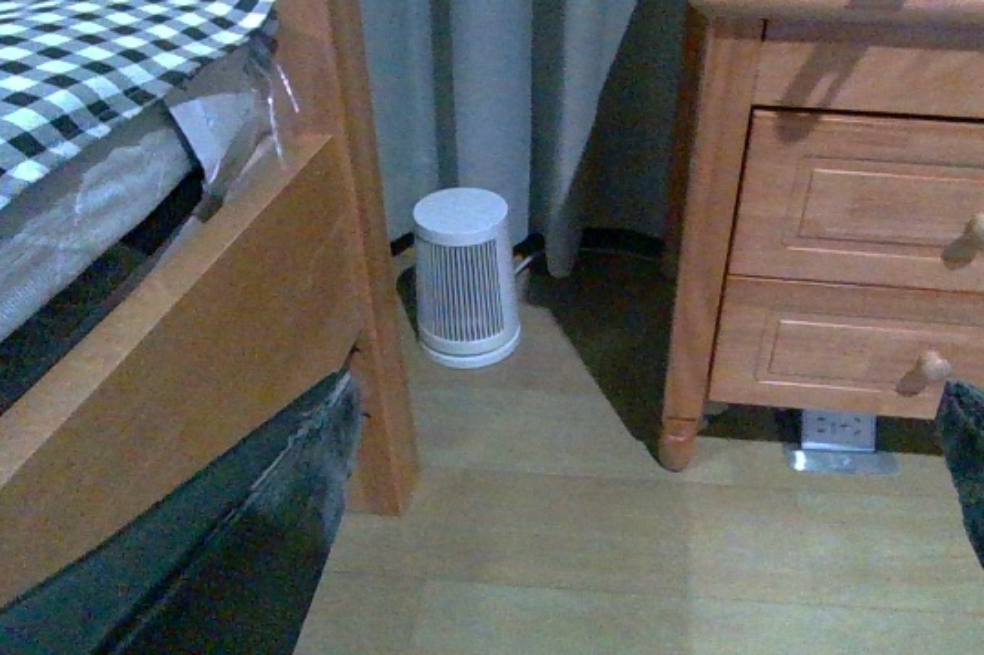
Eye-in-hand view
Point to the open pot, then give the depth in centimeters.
not in frame

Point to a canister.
(464, 274)

